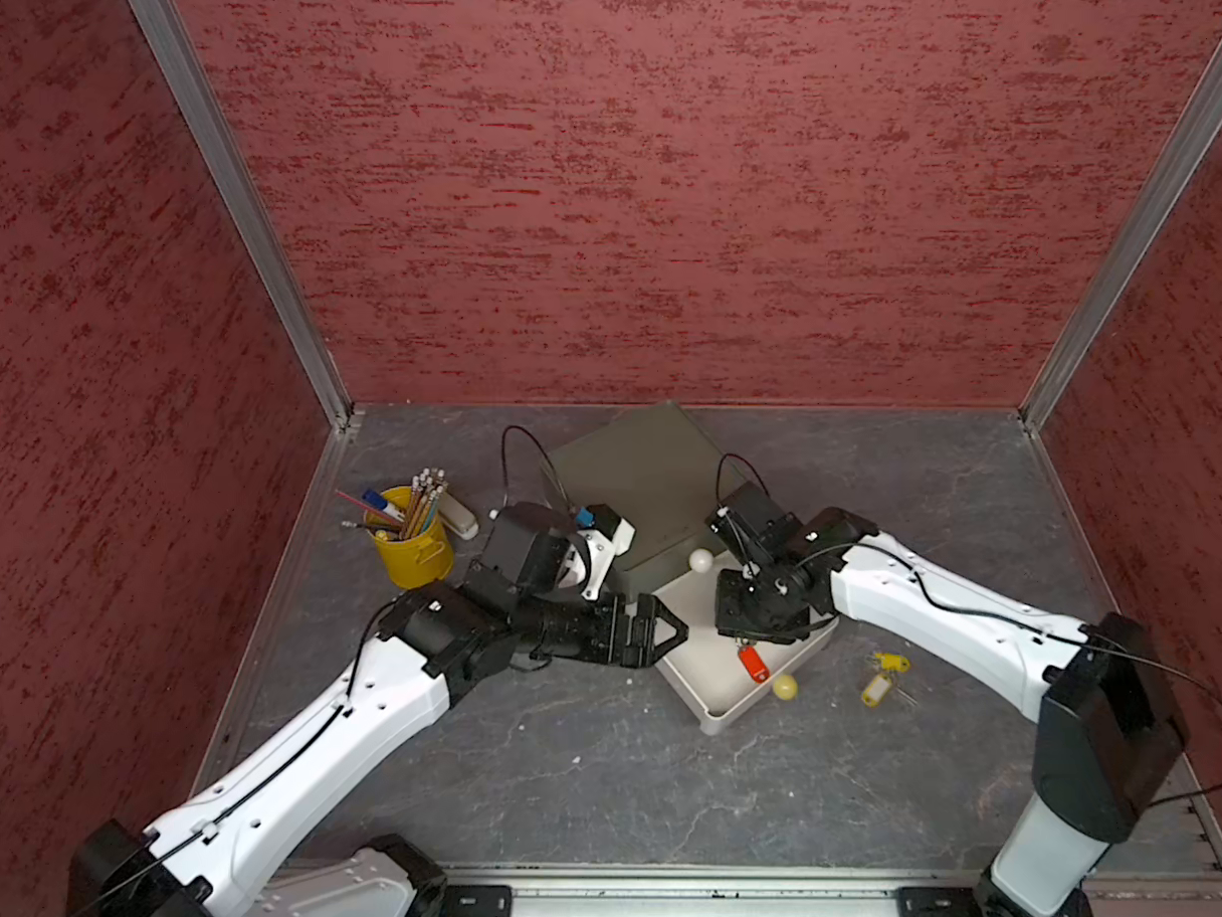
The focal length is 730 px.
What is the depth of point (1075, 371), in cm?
116.5
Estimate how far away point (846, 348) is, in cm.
117.5
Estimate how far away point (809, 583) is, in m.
0.614
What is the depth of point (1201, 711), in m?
0.898
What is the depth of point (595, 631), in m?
0.660
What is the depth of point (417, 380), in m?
1.228
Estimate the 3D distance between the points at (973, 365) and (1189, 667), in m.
0.530
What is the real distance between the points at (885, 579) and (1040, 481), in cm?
75.9
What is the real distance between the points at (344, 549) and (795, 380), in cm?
75.9
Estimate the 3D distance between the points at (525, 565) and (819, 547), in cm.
24.2
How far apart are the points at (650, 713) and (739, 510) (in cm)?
35.6
